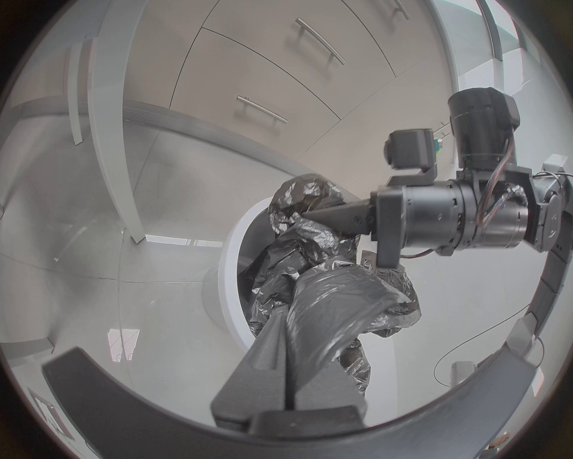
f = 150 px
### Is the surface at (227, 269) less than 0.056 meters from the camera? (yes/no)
no

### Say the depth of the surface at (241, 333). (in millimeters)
109 millimeters

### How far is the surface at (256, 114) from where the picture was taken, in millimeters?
368 millimeters

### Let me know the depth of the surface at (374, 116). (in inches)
15.8 inches

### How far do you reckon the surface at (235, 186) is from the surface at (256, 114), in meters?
0.229 meters

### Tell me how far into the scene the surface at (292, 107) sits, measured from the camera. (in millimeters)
367 millimeters

